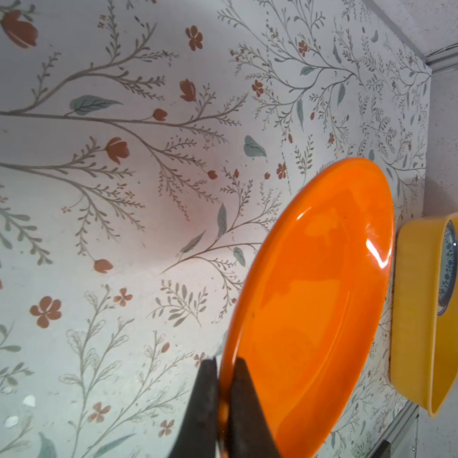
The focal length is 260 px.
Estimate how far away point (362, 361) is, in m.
0.175
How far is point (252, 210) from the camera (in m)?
0.257
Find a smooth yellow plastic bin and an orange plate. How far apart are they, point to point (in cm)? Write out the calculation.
Smooth yellow plastic bin: pixel (427, 335), depth ≈ 44.0 cm
Orange plate: pixel (312, 298), depth ≈ 14.7 cm
Offset across the image ≈ 33.1 cm
Depth offset = 44.0 - 14.7 = 29.3 cm
Distance = √(offset across the image² + depth offset²) = √(33.1² + 29.3²) = 44.2 cm
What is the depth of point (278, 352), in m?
0.135
